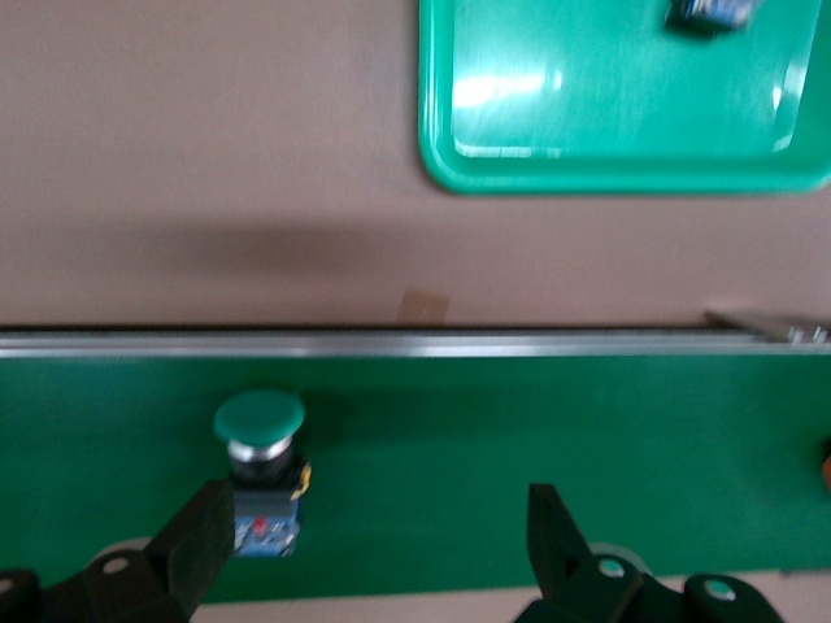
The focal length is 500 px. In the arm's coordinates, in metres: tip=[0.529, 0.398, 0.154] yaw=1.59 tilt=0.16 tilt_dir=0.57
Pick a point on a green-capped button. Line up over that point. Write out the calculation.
Green-capped button: pixel (257, 418)
Where the gripper would land: (379, 387)
Gap right in the picture ≈ -0.058 m
Gap up in the picture ≈ -0.010 m
Picture right, in the arm's axes = (cos(yaw), sin(yaw)) = (cos(1.59), sin(1.59)) = (-0.019, 1.000)
Picture up, in the arm's axes = (-sin(yaw), cos(yaw)) = (-1.000, -0.019)
Move = gap right × picture right + gap up × picture up = -0.058 × (-0.019, 1.000) + (-0.010) × (-1.000, -0.019) = (0.011, -0.058) m
New position = tip + move = (0.529, 0.398) + (0.011, -0.058) = (0.540, 0.340) m
Length of the move = √(0.011² + (-0.058)²) = 0.059 m
Lined up to begin with (within 0.02 m)? 0.059 ≥ 0.02, so no
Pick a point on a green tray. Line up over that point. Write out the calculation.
Green tray: pixel (552, 96)
Where the gripper would land: (379, 387)
Gap right in the picture ≈ 0.106 m
Gap up in the picture ≈ 0.146 m
Picture right, in the arm's axes = (cos(yaw), sin(yaw)) = (cos(1.59), sin(1.59)) = (-0.019, 1.000)
Picture up, in the arm's axes = (-sin(yaw), cos(yaw)) = (-1.000, -0.019)
Move = gap right × picture right + gap up × picture up = 0.106 × (-0.019, 1.000) + 0.146 × (-1.000, -0.019) = (-0.148, 0.103) m
New position = tip + move = (0.529, 0.398) + (-0.148, 0.103) = (0.381, 0.501) m
Length of the move = √((-0.148)² + 0.103²) = 0.180 m
Lined up to begin with (within 0.02 m)? 0.180 ≥ 0.02, so no
